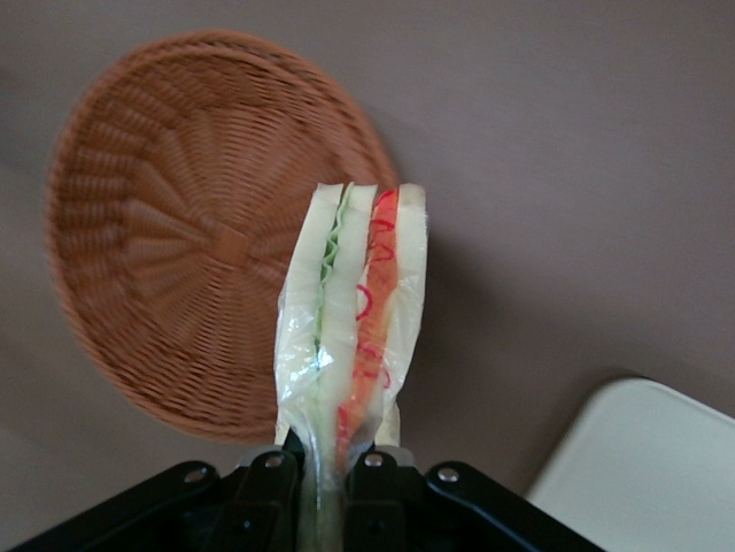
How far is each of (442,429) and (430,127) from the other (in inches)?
9.14

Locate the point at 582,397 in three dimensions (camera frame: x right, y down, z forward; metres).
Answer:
(0.156, 0.084, 0.325)

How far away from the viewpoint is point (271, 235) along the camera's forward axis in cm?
34.7

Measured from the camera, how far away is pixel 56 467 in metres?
0.466

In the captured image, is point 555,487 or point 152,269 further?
point 152,269

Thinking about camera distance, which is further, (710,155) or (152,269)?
(152,269)

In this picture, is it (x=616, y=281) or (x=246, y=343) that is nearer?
(x=616, y=281)

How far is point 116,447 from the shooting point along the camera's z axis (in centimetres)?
44.2

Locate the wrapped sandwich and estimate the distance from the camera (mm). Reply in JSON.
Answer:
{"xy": [353, 305], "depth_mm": 155}

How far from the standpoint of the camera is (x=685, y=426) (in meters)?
0.309

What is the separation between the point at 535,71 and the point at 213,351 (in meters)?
0.326

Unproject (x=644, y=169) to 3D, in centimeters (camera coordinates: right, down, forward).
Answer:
(18.0, -7.4, 29.1)

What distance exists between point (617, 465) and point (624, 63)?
0.910 feet

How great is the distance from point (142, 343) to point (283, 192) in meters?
0.180

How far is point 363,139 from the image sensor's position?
0.276m

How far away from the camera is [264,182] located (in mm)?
341

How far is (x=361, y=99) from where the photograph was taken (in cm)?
32.6

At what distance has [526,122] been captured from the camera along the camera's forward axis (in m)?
0.303
